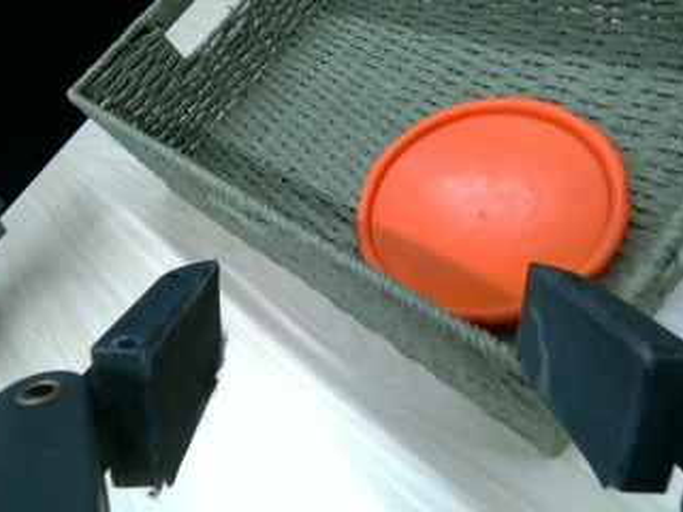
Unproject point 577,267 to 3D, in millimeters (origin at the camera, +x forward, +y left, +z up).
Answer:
(239, -119, -6)

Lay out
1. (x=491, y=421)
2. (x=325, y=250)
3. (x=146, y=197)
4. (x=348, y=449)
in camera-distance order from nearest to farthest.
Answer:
(x=325, y=250)
(x=491, y=421)
(x=348, y=449)
(x=146, y=197)

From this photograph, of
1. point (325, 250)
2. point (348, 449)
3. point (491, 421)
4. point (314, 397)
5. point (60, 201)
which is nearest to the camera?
point (325, 250)

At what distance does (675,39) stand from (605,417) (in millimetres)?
315

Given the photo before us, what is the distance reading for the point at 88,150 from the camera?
0.536 m

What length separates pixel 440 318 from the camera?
0.149m

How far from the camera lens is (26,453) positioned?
5.2 cm

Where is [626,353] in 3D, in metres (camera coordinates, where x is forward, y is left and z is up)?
(0.070, -0.042, -0.014)

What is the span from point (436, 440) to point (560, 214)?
13.8cm

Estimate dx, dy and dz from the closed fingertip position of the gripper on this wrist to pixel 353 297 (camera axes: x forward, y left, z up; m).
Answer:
(0.111, -0.001, -0.013)

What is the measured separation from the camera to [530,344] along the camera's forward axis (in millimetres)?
97

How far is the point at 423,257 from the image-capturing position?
0.893 ft

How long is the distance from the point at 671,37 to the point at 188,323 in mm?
347

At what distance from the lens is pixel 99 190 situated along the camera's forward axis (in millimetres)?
487

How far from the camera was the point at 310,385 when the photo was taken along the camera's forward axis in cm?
28.8

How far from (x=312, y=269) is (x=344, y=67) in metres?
0.242

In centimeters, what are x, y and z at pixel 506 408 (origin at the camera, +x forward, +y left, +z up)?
(19.2, -6.8, -6.3)

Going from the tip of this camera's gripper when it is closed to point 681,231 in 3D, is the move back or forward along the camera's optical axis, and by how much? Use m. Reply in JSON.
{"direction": "forward", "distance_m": 0.021}

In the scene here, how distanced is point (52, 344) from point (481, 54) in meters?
0.435

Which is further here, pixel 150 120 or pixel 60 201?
pixel 60 201

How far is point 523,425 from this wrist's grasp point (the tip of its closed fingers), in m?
0.132

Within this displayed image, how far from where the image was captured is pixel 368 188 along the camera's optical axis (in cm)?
30.2

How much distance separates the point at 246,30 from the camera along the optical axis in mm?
415

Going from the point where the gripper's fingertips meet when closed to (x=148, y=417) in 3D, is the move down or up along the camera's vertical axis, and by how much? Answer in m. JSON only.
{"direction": "down", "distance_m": 0.017}

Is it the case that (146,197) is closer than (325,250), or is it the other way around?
(325,250)

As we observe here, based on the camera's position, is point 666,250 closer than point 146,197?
Yes

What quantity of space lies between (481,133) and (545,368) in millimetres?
229
